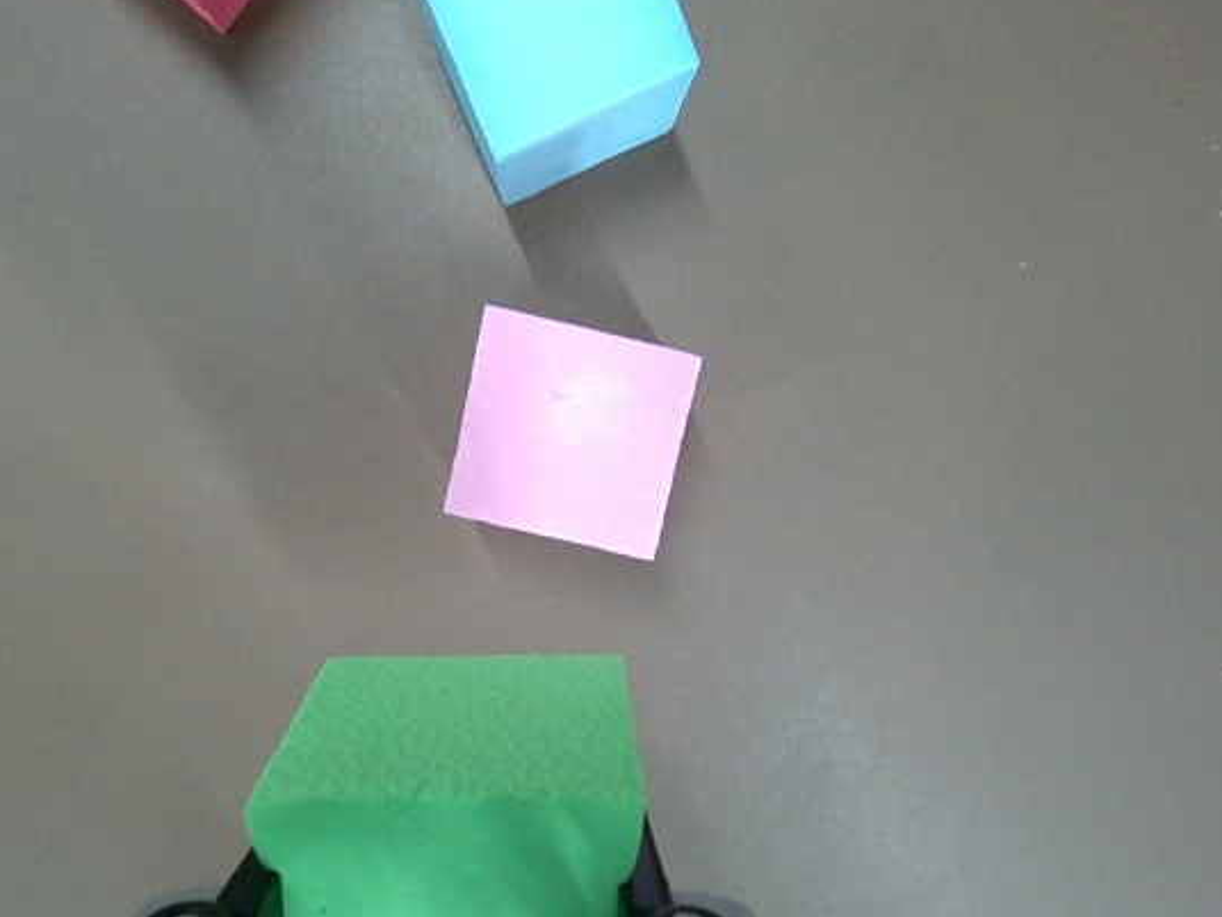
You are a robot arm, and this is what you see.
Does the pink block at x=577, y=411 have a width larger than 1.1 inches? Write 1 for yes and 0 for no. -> 1
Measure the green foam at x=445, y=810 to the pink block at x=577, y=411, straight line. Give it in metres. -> roughly 0.148 metres
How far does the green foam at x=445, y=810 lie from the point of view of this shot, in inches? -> 4.9 inches.
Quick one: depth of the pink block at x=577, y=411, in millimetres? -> Roughly 249 millimetres.
